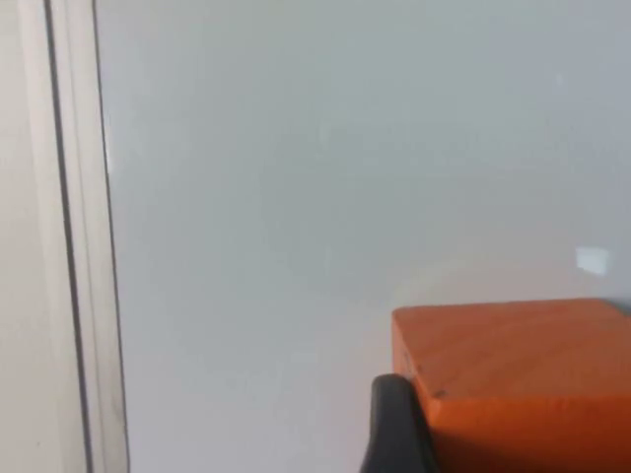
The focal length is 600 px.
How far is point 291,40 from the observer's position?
5.94 inches

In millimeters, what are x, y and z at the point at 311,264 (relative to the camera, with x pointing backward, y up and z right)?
(-160, -5, -2)

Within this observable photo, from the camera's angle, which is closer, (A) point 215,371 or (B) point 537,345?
(B) point 537,345

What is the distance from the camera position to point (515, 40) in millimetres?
150

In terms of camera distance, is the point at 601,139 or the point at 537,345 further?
the point at 601,139

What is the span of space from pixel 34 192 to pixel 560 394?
134 millimetres

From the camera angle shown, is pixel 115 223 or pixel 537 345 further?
pixel 115 223

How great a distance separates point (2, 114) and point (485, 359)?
13.2cm

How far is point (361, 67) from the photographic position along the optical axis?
0.152 metres

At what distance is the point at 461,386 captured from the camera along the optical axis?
10.4 centimetres

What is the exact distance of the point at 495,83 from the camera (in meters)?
0.152

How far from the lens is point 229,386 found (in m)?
0.166

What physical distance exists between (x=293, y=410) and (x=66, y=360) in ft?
0.208

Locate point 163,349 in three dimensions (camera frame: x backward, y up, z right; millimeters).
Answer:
(-165, -28, -42)

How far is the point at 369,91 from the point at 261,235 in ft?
0.151

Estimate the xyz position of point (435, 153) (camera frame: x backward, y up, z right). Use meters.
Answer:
(-0.155, 0.024, 0.030)

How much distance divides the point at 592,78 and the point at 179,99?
103 millimetres

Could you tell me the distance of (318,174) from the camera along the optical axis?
15.6 centimetres

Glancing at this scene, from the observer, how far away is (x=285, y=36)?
151 mm

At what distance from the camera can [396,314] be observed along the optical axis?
0.511ft

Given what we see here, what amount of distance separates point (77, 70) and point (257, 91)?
0.046 metres
